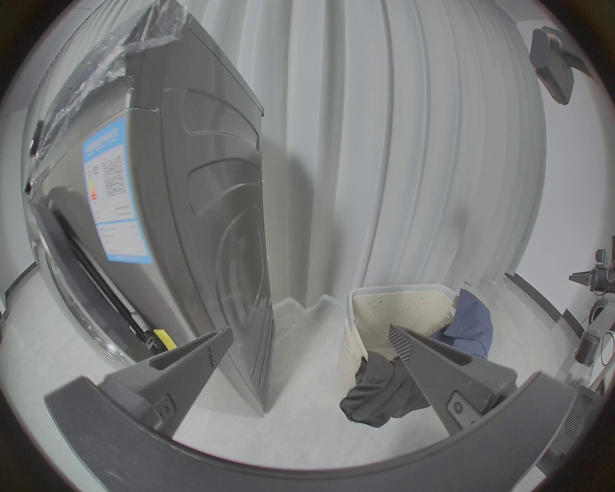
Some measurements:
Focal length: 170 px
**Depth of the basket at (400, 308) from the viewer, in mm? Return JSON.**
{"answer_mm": 508}

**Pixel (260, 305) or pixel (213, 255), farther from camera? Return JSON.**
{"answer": "pixel (260, 305)"}

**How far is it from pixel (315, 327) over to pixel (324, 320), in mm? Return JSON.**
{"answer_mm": 62}

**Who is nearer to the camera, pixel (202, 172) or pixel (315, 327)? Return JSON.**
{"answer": "pixel (202, 172)"}

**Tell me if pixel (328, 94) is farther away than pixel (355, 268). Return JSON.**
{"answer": false}

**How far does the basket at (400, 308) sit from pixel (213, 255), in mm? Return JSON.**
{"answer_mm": 579}

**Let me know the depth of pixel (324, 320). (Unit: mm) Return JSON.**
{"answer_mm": 779}

